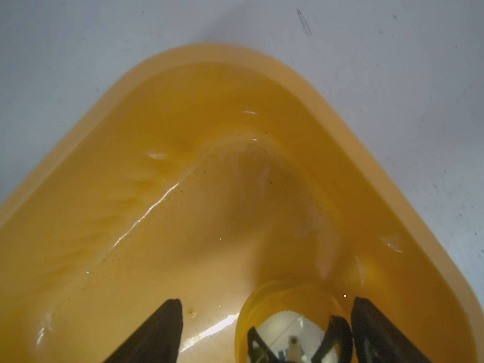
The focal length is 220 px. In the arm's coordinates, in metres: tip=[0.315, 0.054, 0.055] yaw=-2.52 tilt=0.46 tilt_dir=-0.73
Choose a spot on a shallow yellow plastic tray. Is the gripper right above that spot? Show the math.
Shallow yellow plastic tray: pixel (210, 187)
Spot straight below the gripper: (263, 271)
Offset right in the picture ≈ -0.034 m
Offset up in the picture ≈ 0.049 m
Picture right, in the arm's axes = (cos(yaw), sin(yaw)) = (cos(-2.52), sin(-2.52)) = (-0.813, -0.582)
Picture up, in the arm's axes = (-sin(yaw), cos(yaw)) = (0.582, -0.813)
Move = offset right × picture right + offset up × picture up = -0.034 × (-0.813, -0.582) + 0.049 × (0.582, -0.813) = (0.056, -0.020) m
Goal = tip + move = (0.315, 0.054) + (0.056, -0.020) = (0.371, 0.034) m
Distance to move = √(0.056² + (-0.020)²) = 0.059 m
Lined up (within 0.02 m)? 0.059 ≥ 0.02, so no
